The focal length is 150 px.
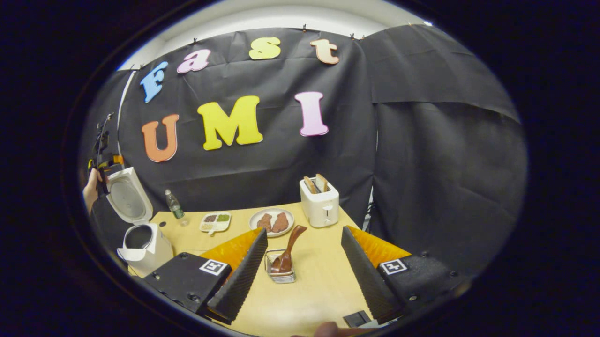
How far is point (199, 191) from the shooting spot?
77.4cm

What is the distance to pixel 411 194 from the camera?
25.94 inches

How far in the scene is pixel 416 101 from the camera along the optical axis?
0.52m

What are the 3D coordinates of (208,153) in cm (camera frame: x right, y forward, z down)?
(-52.3, 74.5, -11.6)

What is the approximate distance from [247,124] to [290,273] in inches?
31.38

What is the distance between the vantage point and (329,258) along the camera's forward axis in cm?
41.3

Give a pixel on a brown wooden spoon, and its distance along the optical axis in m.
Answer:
(289, 245), 0.358 m

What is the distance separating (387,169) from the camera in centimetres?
83.5

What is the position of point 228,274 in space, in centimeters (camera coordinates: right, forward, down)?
(-4.3, 6.2, 7.0)

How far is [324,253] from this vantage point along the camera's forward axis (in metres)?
0.44

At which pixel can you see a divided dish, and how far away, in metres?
(214, 221), 0.614 metres

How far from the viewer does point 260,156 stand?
830 mm

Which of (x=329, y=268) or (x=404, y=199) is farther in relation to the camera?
(x=404, y=199)

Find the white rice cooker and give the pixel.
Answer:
(140, 241)

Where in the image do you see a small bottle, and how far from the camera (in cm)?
(174, 206), 51.6 cm

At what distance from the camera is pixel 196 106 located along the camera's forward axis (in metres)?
0.64

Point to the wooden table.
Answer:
(318, 285)

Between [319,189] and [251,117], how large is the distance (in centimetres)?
56.6

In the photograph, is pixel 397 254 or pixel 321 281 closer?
pixel 397 254

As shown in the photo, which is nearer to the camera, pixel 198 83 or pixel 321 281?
pixel 321 281

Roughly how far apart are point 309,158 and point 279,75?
61.9cm

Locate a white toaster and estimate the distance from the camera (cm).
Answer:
(321, 206), 53.5 cm

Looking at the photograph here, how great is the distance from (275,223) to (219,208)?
1.517 feet
